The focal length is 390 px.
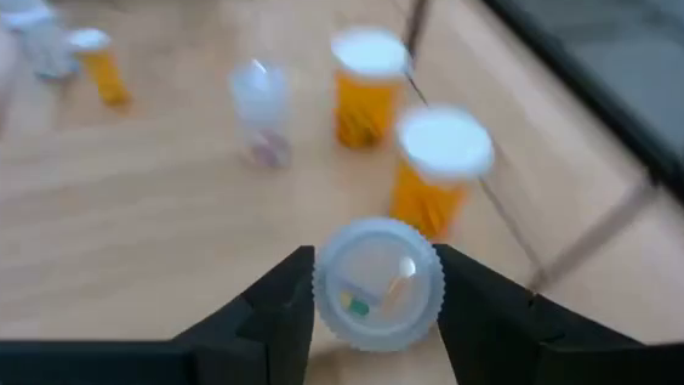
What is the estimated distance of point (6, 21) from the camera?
33.1cm

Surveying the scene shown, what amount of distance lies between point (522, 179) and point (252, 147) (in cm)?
22.5

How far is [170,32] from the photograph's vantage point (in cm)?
44.3

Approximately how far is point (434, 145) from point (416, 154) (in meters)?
0.01

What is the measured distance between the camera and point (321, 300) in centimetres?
9.6

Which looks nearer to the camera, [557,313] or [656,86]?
[557,313]

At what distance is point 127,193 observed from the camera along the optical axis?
242mm

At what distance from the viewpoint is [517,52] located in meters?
0.46

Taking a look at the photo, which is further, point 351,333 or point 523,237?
point 523,237

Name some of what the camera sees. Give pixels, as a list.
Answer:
- clear bottle (378, 281)

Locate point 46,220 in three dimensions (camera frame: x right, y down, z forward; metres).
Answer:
(-0.175, 0.016, 0.226)

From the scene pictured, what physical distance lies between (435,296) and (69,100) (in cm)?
40.1

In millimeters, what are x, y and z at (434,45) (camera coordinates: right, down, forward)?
(107, -170, 457)

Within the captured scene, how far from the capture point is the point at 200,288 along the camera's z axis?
0.21 meters

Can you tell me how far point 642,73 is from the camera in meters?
1.97

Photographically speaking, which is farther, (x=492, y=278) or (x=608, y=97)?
(x=608, y=97)

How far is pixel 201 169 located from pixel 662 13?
10.182 feet

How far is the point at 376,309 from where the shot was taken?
0.10 meters
